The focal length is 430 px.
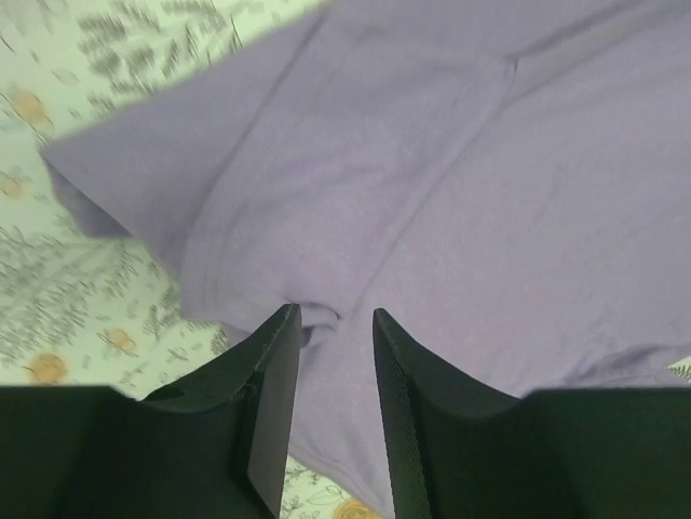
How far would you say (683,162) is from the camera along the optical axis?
0.287m

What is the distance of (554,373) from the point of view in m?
0.319

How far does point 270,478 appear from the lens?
0.091 m

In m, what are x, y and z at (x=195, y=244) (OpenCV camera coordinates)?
(-0.072, -0.009, 0.215)

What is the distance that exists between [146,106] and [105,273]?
0.310 feet

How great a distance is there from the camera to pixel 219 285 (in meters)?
0.220

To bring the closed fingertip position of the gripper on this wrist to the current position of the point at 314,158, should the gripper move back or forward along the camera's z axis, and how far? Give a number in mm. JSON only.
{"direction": "forward", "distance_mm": 82}

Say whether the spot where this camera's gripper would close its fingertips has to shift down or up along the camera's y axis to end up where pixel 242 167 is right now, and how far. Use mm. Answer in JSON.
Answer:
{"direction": "up", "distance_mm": 68}

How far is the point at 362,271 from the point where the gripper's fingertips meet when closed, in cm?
10.1

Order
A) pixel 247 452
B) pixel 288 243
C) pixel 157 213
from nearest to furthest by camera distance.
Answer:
1. pixel 247 452
2. pixel 157 213
3. pixel 288 243

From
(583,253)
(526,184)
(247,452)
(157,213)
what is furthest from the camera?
(583,253)

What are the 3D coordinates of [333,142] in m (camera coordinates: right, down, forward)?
(-0.002, -0.067, 0.236)

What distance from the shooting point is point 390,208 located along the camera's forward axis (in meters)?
0.239

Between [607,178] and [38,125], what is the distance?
1.110 feet

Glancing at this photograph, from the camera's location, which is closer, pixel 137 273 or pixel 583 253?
pixel 137 273

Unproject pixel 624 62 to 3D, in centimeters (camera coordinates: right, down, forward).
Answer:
(17.7, -12.4, 25.8)

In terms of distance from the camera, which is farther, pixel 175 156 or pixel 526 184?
pixel 526 184

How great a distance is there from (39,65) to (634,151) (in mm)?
351

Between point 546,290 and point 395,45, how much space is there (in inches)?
7.54

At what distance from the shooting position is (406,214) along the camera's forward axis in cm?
24.0

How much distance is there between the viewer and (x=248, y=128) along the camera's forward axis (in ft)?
0.746

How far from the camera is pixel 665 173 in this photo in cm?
28.7

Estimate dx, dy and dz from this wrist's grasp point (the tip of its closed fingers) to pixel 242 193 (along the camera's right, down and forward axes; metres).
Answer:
(-0.048, -0.055, 0.071)

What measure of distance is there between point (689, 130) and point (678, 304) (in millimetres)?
131

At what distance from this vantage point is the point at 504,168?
0.865 ft

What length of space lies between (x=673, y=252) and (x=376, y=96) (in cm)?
25.1

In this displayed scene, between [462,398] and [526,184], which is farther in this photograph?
[526,184]
